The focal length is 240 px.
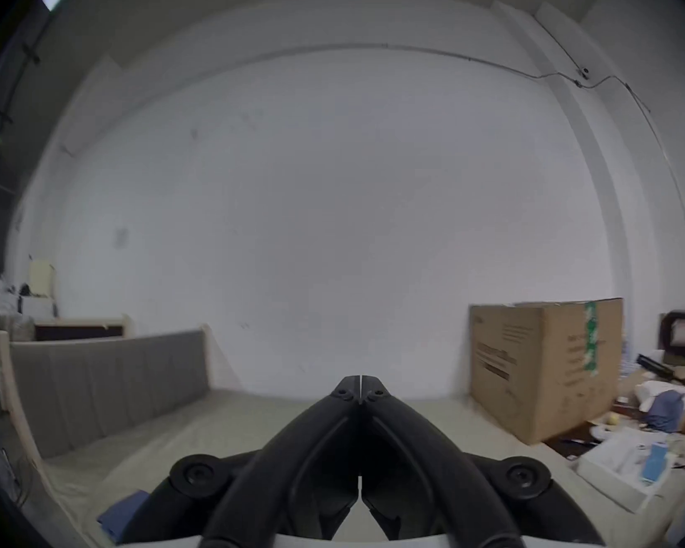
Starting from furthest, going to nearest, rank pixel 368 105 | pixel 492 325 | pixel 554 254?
1. pixel 368 105
2. pixel 554 254
3. pixel 492 325

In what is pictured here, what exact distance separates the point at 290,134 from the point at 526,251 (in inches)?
67.33

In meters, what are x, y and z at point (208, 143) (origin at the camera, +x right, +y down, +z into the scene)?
(-1.047, -0.997, 1.463)

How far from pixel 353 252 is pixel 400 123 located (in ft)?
3.097

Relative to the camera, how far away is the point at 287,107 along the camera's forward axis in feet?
4.721

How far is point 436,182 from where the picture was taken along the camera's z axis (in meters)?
1.263

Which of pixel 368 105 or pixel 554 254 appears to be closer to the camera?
pixel 554 254

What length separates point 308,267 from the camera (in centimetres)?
127.6

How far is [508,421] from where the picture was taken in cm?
65.1

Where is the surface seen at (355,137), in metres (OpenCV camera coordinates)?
(0.070, -0.877, 1.351)

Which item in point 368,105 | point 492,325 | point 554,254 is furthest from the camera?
point 368,105

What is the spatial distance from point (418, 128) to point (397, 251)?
87.5cm

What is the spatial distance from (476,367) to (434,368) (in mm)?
230

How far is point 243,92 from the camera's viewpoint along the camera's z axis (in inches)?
59.48

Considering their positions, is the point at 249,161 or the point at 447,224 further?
the point at 249,161

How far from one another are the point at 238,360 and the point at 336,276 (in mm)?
759

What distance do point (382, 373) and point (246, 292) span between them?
2.873 ft

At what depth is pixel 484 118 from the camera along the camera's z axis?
1.289 m

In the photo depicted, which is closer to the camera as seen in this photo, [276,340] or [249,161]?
[276,340]

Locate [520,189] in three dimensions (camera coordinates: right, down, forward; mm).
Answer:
(1167, -572, 1204)

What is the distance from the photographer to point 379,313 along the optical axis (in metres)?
1.206

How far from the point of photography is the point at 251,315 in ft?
4.178

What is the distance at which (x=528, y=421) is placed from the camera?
530 mm
